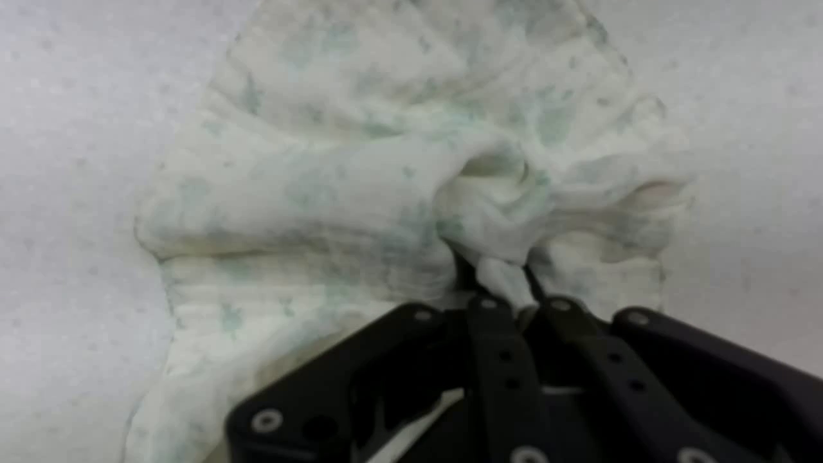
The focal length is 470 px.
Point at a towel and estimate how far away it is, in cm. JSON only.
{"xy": [308, 186], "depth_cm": 14.2}
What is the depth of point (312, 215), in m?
0.14
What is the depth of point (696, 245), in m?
0.18
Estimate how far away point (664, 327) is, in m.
0.12
